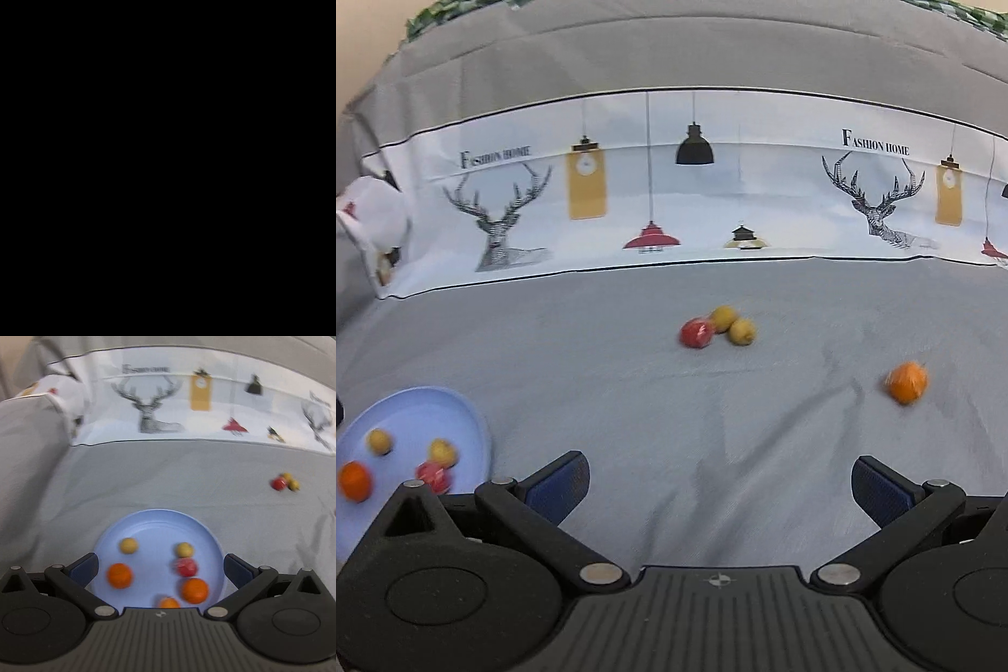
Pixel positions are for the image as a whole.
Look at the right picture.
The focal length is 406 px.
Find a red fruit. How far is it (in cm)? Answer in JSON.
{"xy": [696, 333], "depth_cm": 40.2}
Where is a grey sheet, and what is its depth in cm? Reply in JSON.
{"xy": [726, 422], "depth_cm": 34.0}
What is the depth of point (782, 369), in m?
0.387
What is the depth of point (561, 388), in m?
0.363
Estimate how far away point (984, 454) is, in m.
0.307
